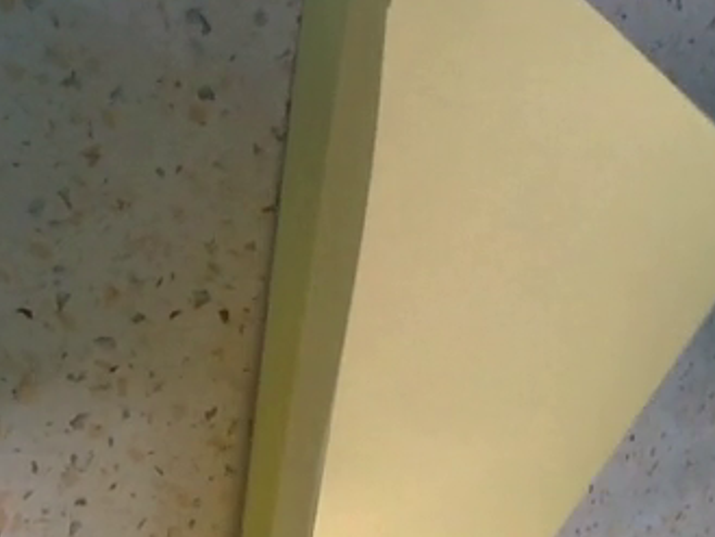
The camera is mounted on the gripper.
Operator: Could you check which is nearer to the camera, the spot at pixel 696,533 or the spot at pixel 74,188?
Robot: The spot at pixel 74,188.
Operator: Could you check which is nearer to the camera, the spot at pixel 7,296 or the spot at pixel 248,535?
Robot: The spot at pixel 7,296.
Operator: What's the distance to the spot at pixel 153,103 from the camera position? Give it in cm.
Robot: Approximately 12 cm.
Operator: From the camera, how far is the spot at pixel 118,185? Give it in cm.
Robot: Approximately 12 cm.
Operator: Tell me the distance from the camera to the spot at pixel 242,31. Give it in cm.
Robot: Approximately 13 cm.
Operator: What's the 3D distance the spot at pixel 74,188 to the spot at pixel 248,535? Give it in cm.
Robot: Approximately 7 cm.
